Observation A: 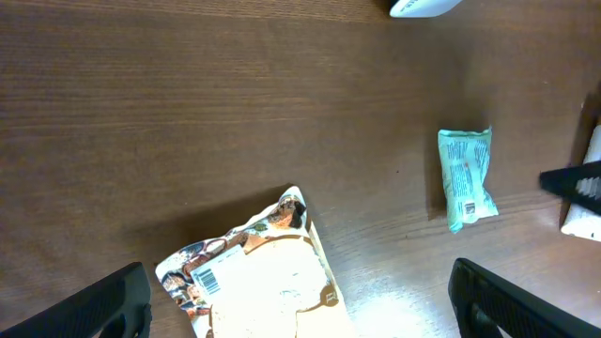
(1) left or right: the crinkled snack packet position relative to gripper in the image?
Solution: right
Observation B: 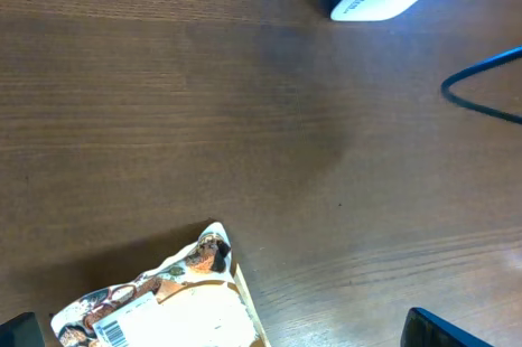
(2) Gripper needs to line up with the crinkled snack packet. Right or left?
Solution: left
